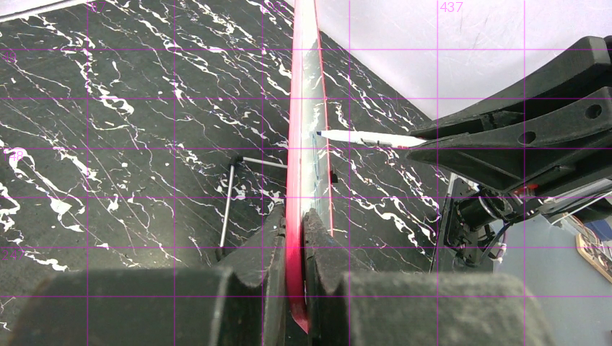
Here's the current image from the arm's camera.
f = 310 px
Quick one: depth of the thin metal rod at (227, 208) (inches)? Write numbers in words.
Sixteen inches

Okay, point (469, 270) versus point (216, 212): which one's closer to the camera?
Point (216, 212)

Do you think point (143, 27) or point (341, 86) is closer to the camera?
Point (143, 27)

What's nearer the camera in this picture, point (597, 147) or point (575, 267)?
Point (597, 147)

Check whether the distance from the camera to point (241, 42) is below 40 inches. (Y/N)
Y

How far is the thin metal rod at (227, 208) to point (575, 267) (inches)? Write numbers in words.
Thirty-two inches

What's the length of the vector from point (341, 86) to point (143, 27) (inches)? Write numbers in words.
Fifteen inches

